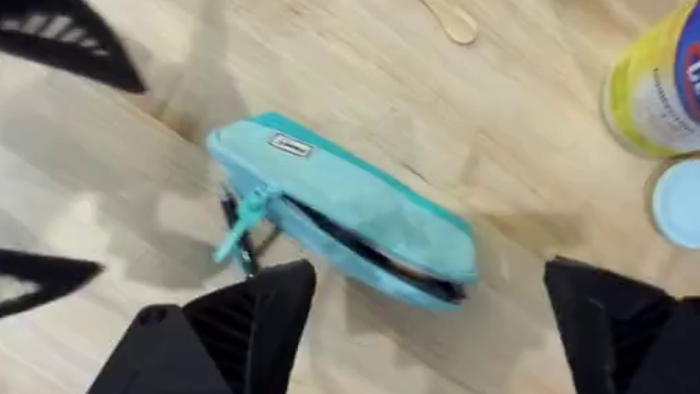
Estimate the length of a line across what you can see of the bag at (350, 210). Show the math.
Real size ≈ 21.9 cm
Edge pixels: (222, 187), (471, 232)
Size in pixels = √((471 − 222)² + (232 − 187)²) = 253 px
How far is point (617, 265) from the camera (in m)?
0.467
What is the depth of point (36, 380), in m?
0.430
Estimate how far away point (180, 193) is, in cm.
43.9
